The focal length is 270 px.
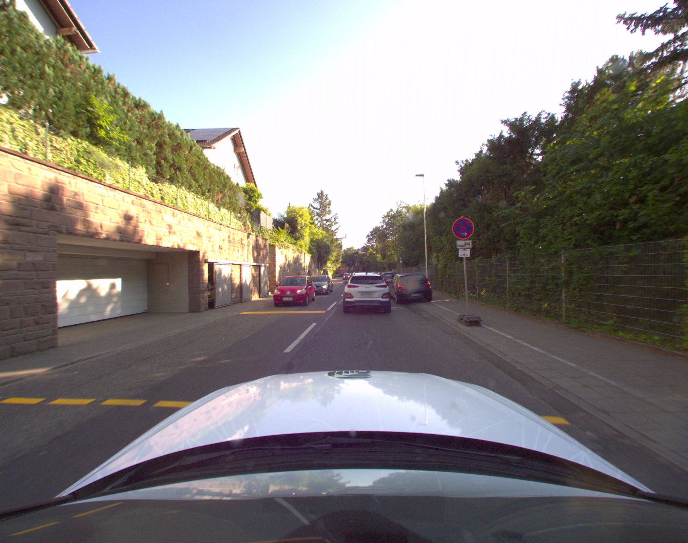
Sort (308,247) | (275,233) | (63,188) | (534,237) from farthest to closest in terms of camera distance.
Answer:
(308,247), (275,233), (534,237), (63,188)

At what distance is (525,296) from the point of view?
8.42 metres

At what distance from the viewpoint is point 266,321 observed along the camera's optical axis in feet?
28.4

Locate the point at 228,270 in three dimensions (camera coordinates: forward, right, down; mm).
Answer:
(12957, -5648, -64)

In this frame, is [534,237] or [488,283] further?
[488,283]

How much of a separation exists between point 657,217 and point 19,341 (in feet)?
40.2

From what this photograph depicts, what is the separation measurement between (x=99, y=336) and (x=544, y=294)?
39.4 ft

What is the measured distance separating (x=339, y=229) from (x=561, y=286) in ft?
202

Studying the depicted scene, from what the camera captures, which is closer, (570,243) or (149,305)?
(570,243)

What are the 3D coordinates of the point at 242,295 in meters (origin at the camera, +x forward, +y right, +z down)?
(14.41, -5.51, 1.26)

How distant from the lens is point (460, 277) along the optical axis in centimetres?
1523

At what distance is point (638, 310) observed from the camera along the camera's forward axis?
5675mm

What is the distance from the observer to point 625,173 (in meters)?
5.11

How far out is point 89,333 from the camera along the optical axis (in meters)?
7.15

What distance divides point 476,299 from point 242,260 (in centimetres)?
1193

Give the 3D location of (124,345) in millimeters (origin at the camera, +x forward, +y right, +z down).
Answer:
(6057, -4968, 1646)

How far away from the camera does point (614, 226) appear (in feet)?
19.3

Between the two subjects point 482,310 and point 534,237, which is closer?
point 534,237

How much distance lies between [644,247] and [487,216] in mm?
5399

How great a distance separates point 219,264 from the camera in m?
12.2

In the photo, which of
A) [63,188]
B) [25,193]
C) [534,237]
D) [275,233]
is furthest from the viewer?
[275,233]

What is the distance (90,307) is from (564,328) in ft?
45.5

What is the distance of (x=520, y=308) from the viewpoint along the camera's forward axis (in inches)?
341
